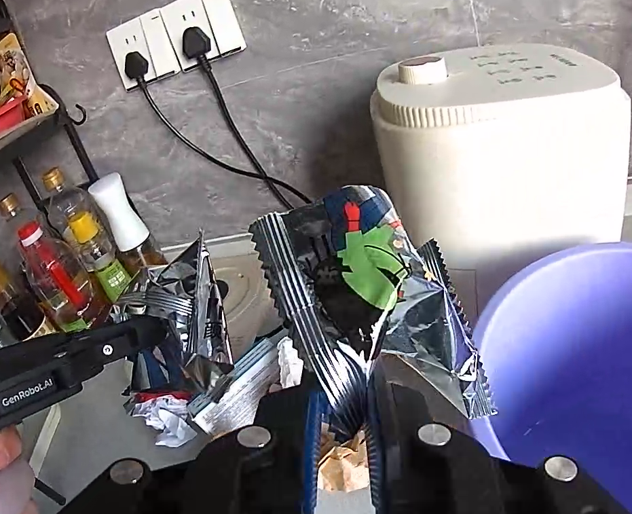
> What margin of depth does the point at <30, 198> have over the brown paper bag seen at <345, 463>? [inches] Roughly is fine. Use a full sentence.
Relative to the brown paper bag seen at <345, 463>, the point at <30, 198> is further back by 11 inches.
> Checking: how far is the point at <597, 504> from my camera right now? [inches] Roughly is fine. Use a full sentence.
Along the camera's viewing axis, the point at <597, 504> is 2 inches out.
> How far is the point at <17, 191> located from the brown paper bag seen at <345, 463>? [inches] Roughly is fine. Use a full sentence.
The direct distance between the point at <17, 191> and the brown paper bag seen at <345, 463> works out to 26 inches.
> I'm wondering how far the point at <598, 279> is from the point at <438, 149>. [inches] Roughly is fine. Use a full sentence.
The distance separating the point at <438, 149> and the point at <598, 279> is roughly 5 inches.
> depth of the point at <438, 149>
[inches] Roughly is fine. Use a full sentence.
In this image, the depth of the point at <438, 149> is roughly 10 inches.
